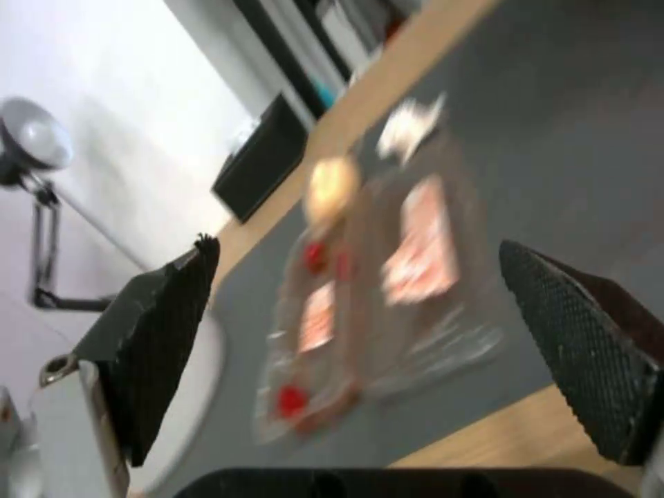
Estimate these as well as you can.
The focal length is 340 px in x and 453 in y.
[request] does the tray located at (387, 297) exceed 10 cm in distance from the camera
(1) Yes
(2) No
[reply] 1
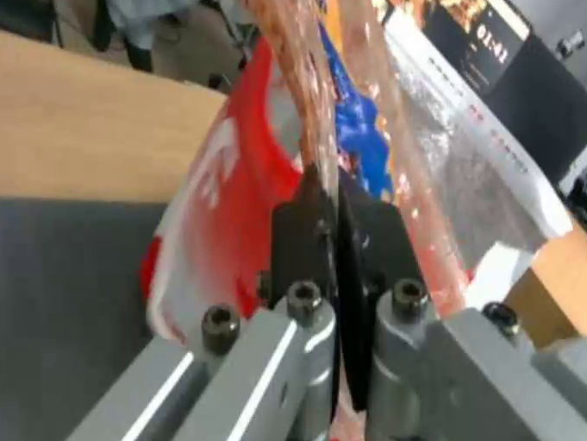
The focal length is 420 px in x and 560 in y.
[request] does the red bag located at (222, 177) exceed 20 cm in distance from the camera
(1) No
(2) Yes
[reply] 2
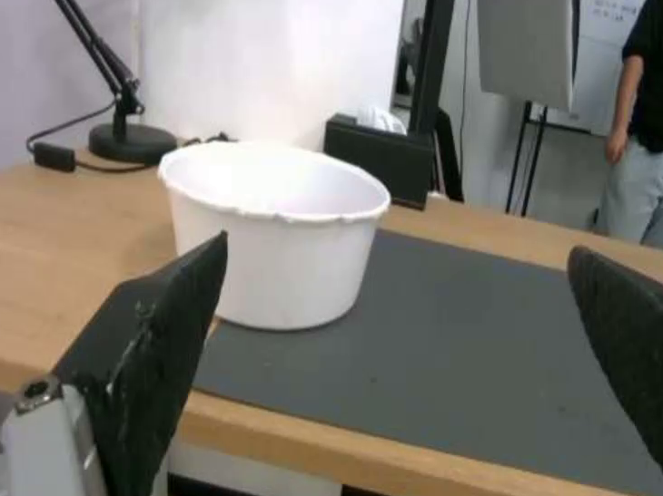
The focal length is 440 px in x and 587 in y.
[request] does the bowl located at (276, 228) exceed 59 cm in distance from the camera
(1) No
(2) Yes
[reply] 1
